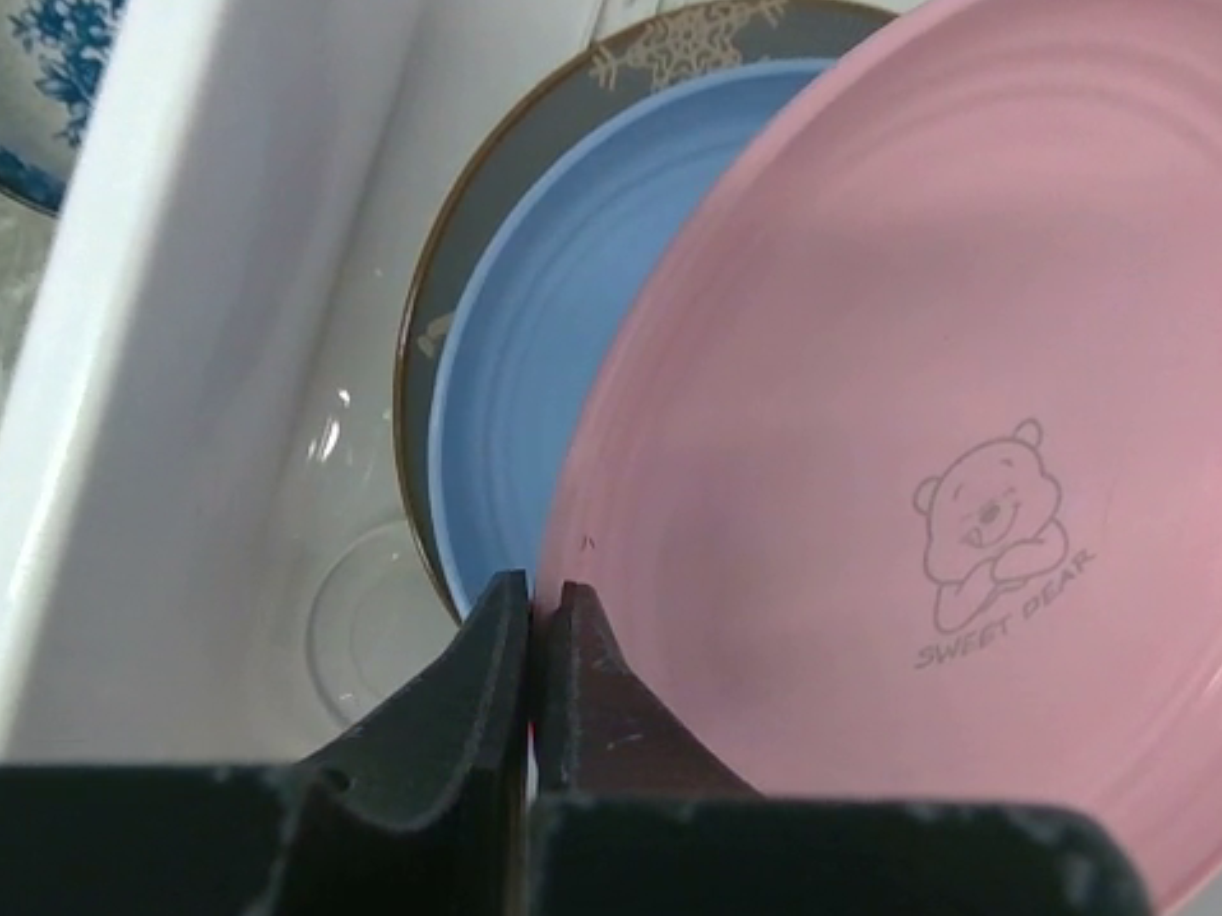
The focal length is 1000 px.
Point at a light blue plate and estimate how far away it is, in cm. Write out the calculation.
Pixel: (559, 274)
Endpoints: (437, 533), (704, 77)
Size in the image = sqrt((704 - 437)**2 + (533 - 77)**2) = 528 px
Physical size ~ 12.8 cm
Depth = focal length * physical size / size in the image = 1000 * 12.8 / 528 = 24.2 cm
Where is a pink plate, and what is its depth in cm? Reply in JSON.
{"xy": [991, 470], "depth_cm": 18.0}
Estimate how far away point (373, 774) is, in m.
0.077
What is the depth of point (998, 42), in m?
0.137
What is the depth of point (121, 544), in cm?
15.5
